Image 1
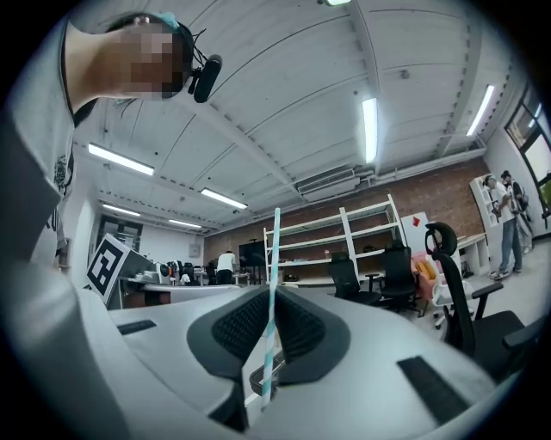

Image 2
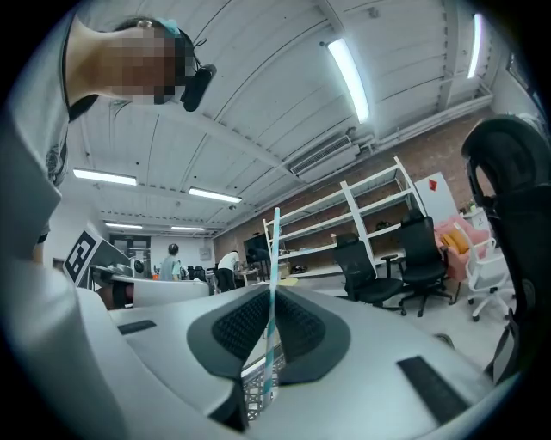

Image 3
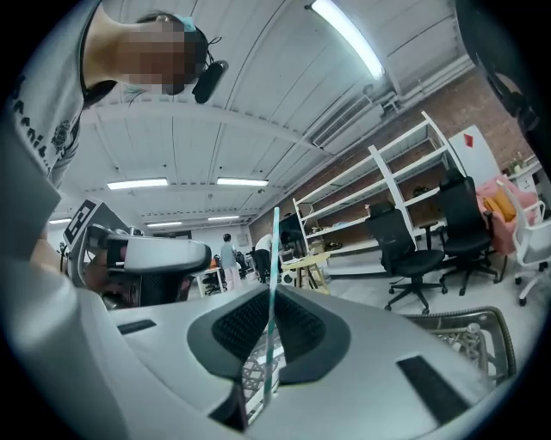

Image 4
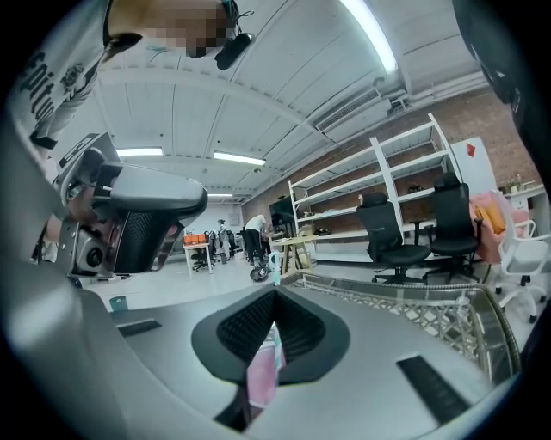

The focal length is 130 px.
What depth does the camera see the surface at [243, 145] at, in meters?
2.46
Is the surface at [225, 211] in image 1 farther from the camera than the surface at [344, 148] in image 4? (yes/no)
Yes
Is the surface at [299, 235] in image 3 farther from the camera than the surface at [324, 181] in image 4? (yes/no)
Yes
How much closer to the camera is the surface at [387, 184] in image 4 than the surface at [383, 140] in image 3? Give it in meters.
0.28
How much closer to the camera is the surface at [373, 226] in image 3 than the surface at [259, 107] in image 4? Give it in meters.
0.44
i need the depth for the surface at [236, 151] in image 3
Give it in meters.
2.11
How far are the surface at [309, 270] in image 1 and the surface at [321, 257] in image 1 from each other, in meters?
0.41
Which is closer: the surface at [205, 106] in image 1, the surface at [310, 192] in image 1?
surface at [205, 106] in image 1
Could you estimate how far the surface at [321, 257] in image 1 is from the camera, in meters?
2.78
